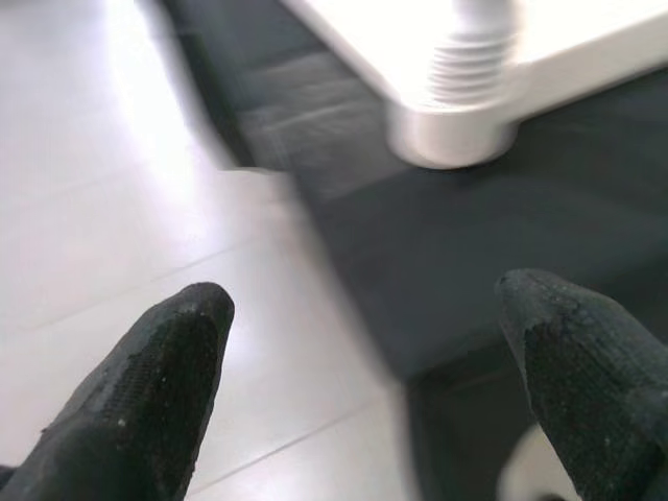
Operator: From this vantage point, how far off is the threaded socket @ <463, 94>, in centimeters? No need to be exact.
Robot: 18 cm
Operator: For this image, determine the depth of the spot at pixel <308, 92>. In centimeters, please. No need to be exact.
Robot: 29 cm
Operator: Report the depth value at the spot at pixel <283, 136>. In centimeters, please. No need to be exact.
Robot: 27 cm
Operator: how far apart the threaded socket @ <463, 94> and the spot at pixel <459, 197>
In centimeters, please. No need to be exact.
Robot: 5 cm
